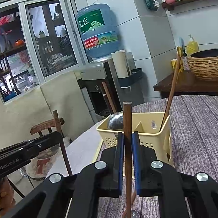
Input: Looking at this photo, what's the depth of the surface at x=77, y=7? In centimeters, please. Use a full sentence.
Output: From the viewpoint of this photo, the surface at x=77, y=7 is 104.0 cm away.
Input: For this photo, is the surface at x=81, y=40 or the basket located at x=151, y=140 closer to the camera? Use a full sentence.
Output: Of the surface at x=81, y=40 and the basket located at x=151, y=140, the one in front from the camera's view is the basket located at x=151, y=140.
Input: Between the surface at x=77, y=7 and the basket located at x=151, y=140, how far is it? In centimeters, please. Use a full sentence.
Output: The 3D distance between the basket located at x=151, y=140 and the surface at x=77, y=7 comes to 127.7 cm.
Input: Of the surface at x=59, y=22 and the surface at x=147, y=29, which has the smaller depth? Use a full sentence.
Output: Looking at the surface at x=59, y=22 and the surface at x=147, y=29, the camera sits closer to the surface at x=147, y=29.
Input: So how far away from us is the surface at x=156, y=2 in this picture? In centimeters, please. Use a full sentence.
Output: The camera sees the surface at x=156, y=2 at a depth of 79.4 cm.
